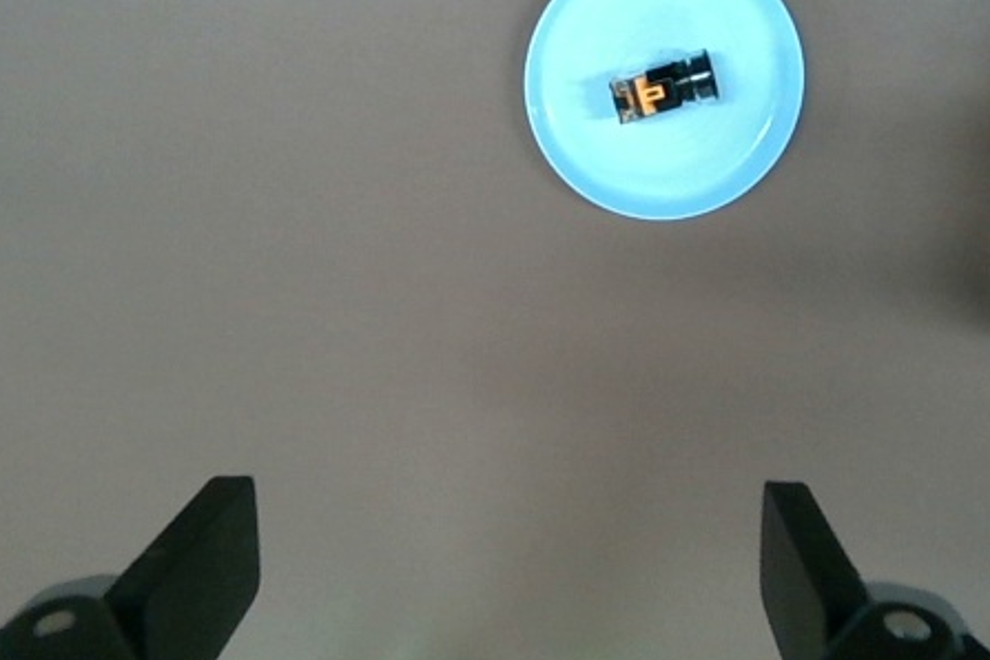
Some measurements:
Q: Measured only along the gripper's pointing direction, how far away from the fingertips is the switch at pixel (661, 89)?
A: Still 39.8 cm.
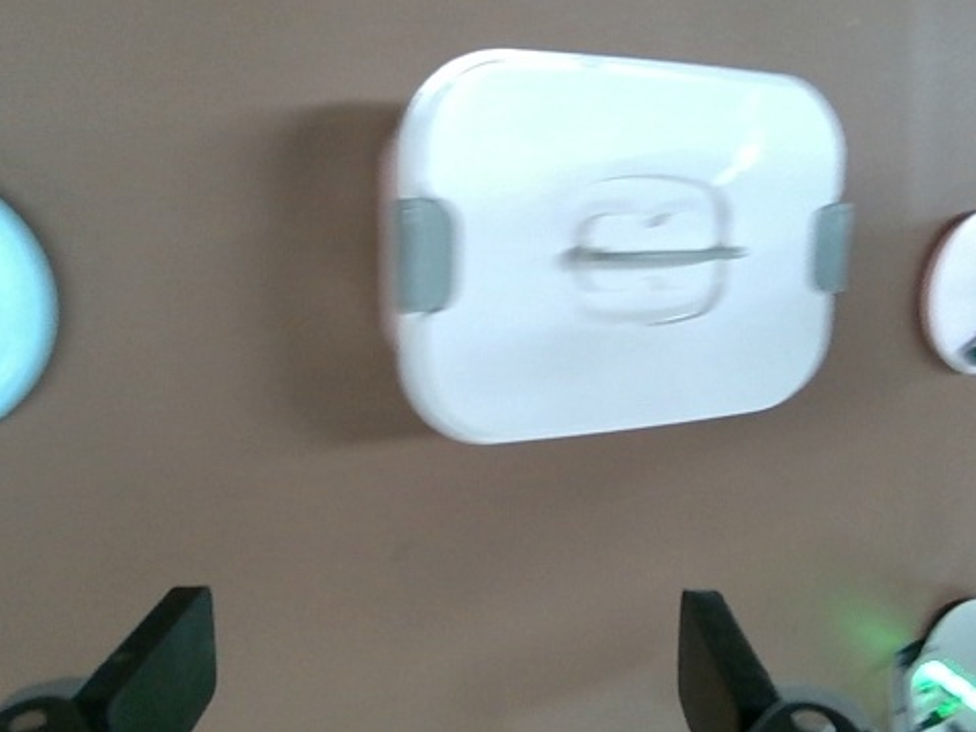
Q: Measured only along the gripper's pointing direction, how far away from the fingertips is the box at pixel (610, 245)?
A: Still 34.3 cm.
